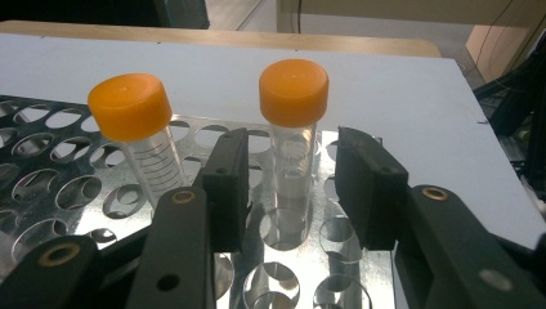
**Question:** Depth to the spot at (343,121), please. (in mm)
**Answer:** 266 mm

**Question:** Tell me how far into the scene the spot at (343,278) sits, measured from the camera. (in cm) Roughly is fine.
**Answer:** 9 cm

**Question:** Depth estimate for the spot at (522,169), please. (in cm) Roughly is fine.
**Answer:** 105 cm

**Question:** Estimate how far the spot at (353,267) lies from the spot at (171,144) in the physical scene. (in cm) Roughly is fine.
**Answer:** 8 cm

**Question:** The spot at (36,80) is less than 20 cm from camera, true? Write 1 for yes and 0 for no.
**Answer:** 0

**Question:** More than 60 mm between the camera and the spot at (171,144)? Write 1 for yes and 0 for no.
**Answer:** 1

